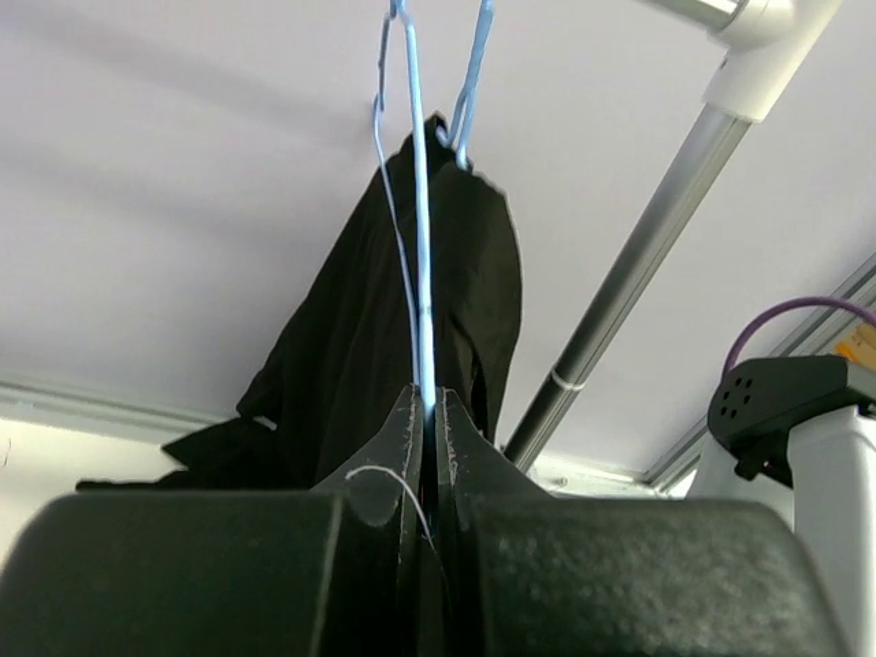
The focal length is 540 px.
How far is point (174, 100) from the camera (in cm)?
42.7
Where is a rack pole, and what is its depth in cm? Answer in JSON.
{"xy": [716, 136], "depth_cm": 21.9}
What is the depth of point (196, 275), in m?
0.538
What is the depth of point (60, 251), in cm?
51.3
